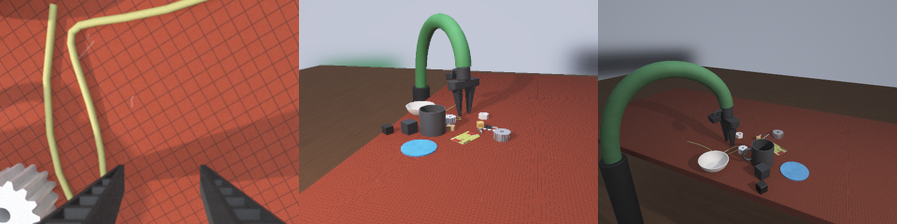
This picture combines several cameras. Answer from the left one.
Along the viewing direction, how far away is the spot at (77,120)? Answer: Roughly 13.6 cm
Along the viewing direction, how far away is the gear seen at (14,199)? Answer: Roughly 12.4 cm
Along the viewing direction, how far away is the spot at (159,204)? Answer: Roughly 14.2 cm
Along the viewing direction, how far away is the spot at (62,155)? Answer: Roughly 14.1 cm
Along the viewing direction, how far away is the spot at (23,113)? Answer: Roughly 13.8 cm
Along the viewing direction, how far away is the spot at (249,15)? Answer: Roughly 11.7 cm
